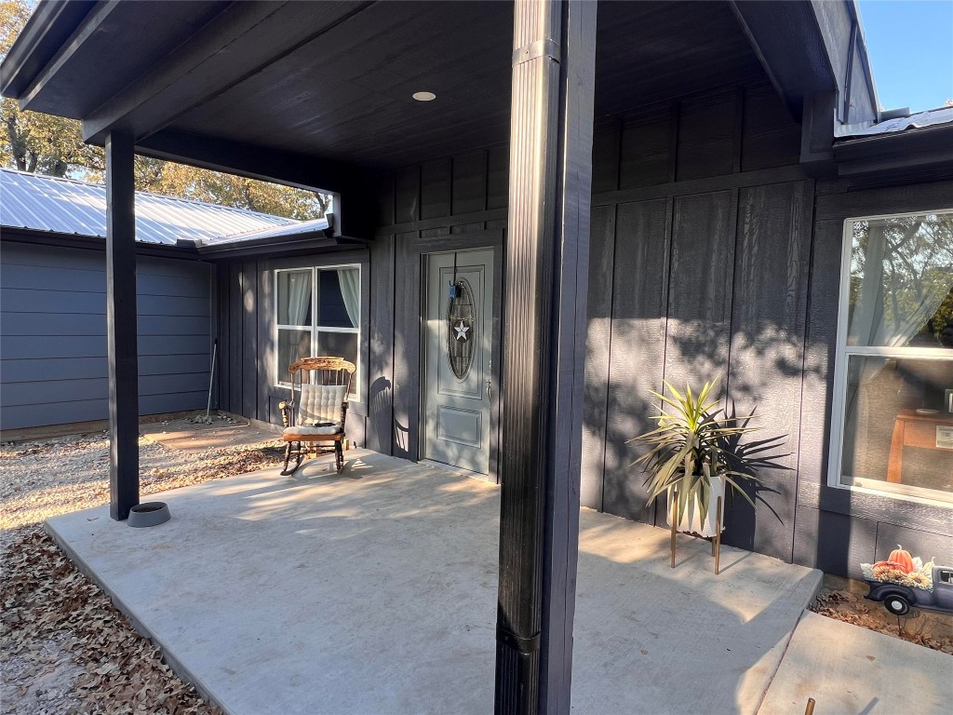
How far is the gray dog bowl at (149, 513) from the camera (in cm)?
358.1
